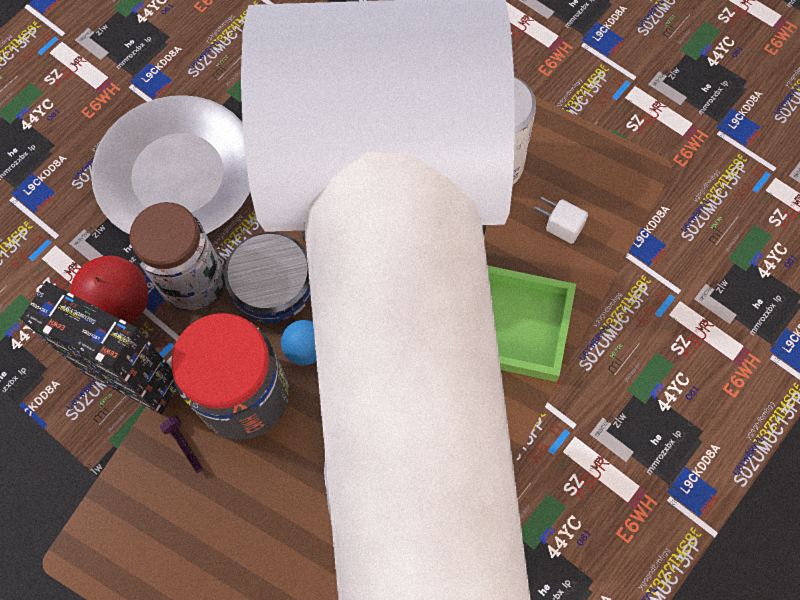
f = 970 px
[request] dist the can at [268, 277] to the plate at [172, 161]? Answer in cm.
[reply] 18.5 centimetres.
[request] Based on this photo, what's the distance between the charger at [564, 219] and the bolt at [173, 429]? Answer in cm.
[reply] 42.5 centimetres.
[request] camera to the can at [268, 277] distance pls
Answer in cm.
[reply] 93.3 centimetres.
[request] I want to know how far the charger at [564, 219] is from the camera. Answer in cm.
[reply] 95.3 centimetres.
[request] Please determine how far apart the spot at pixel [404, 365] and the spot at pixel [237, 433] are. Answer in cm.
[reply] 51.4 centimetres.
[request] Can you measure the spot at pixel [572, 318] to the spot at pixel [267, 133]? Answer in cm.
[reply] 58.7 centimetres.
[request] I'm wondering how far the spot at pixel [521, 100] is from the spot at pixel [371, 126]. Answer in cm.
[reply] 50.9 centimetres.
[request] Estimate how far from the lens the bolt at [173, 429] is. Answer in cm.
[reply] 90.5 centimetres.
